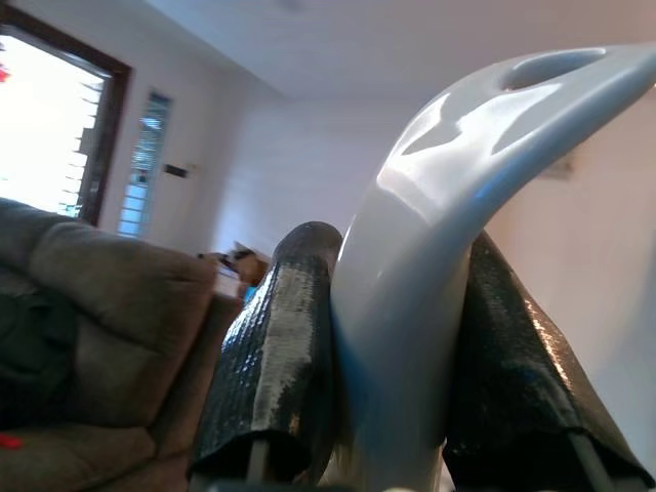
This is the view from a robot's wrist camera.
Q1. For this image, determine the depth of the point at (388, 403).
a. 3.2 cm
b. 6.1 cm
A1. b

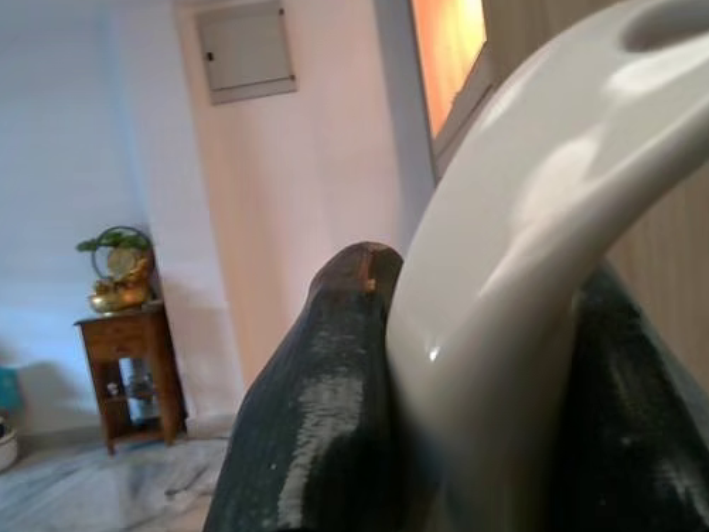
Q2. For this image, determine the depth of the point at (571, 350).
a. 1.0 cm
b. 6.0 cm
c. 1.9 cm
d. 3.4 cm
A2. b

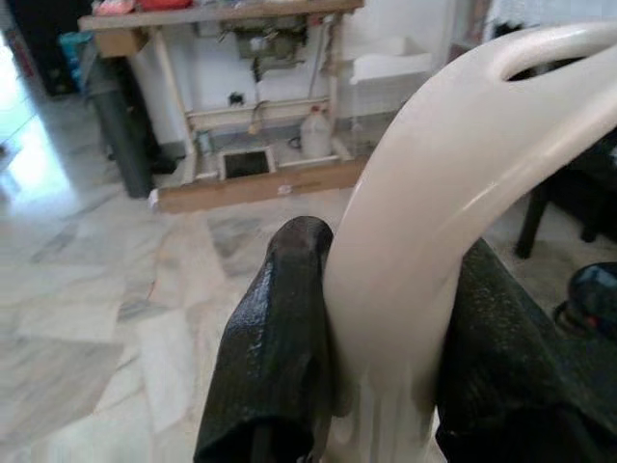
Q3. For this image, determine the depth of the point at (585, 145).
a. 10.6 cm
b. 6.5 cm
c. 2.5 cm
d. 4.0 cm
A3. b

